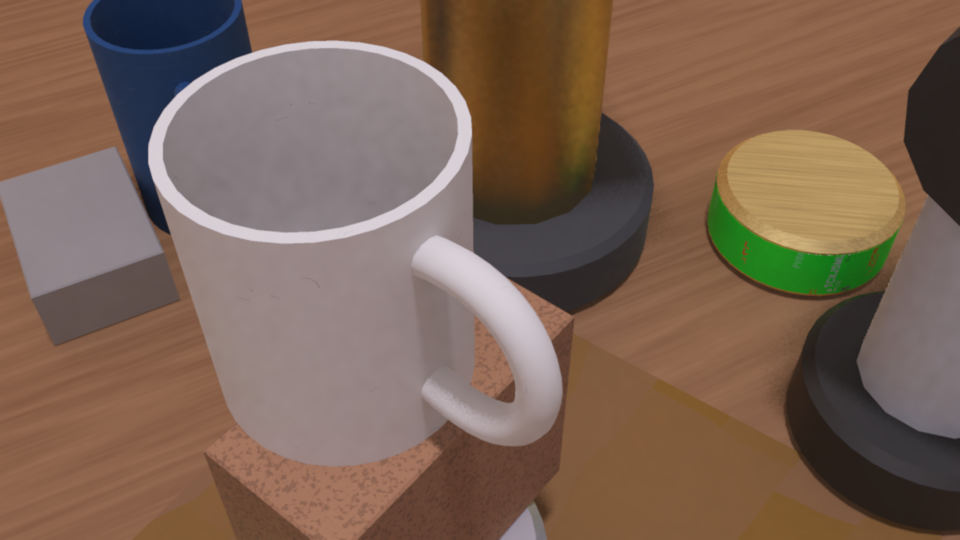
how far past the point at (466, 21) is the box at (85, 244), depth-wise
I need it in inches. Leave out the unit.
=> 2.6
how far past the mug at (353, 296) is the point at (863, 331), depth-wise
I need it in inches. Leave out the unit.
=> 7.2
how far past the point at (238, 360) is the point at (630, 10), depth-wise
I need it in inches. Leave out the unit.
=> 15.3
